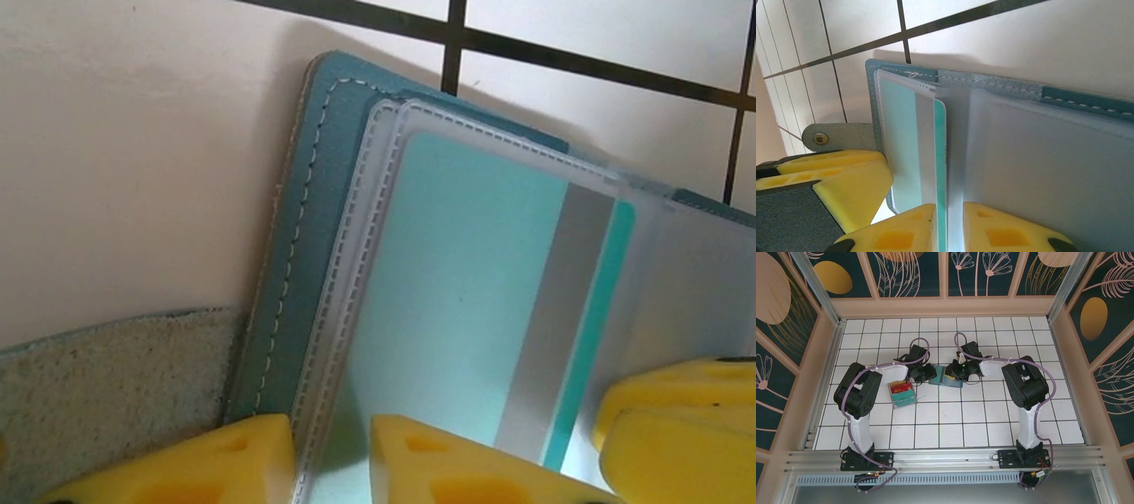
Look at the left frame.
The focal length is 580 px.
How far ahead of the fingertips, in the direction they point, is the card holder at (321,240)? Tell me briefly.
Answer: That'd be 0.011 metres.
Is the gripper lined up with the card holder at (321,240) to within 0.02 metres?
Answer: No
